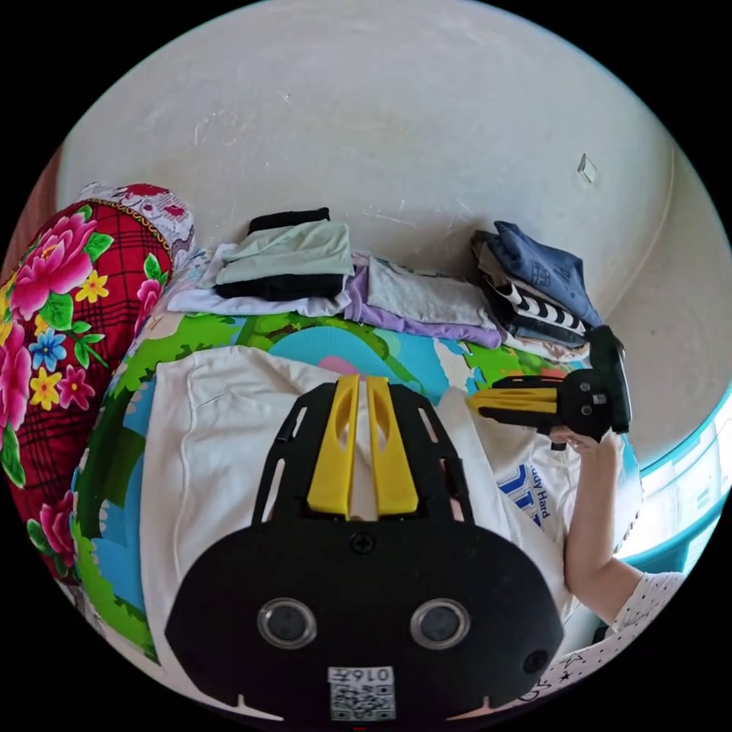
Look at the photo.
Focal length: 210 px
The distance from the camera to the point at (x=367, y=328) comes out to 447 mm.
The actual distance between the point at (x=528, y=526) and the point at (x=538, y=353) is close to 527 mm.
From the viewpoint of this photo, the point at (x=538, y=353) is 550 mm away.
